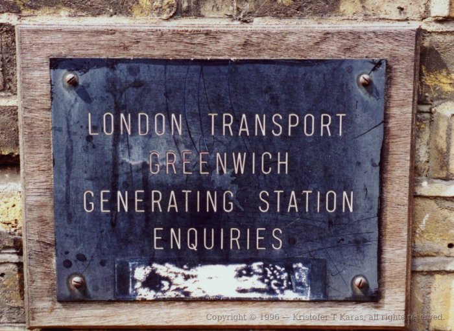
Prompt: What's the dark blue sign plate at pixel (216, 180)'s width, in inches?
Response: 11.9

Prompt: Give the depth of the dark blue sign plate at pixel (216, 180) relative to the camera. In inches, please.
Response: 26.1

